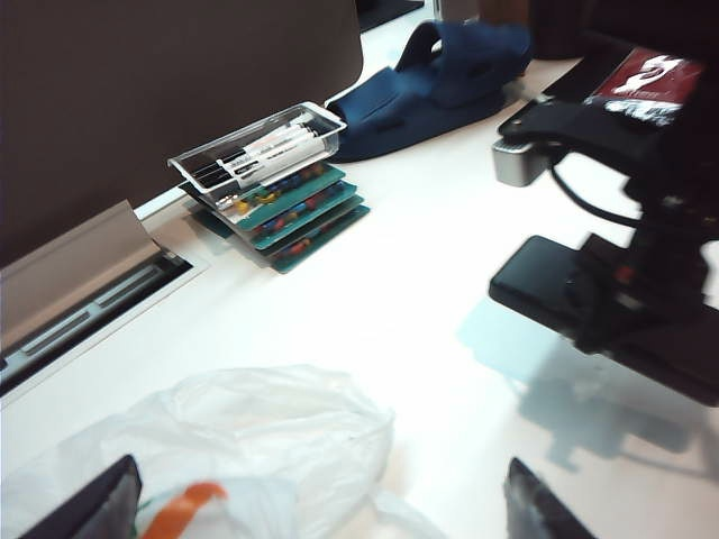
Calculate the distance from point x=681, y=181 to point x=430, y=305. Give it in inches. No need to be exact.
The distance is about 9 in.
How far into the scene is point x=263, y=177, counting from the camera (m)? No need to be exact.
0.53 m.
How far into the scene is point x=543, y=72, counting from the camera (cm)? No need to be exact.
The camera is 76 cm from point x=543, y=72.
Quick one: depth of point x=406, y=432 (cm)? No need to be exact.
Somewhere near 35 cm.
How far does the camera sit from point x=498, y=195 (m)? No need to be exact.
Roughly 0.54 m from the viewpoint.
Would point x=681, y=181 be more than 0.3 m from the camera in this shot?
nope
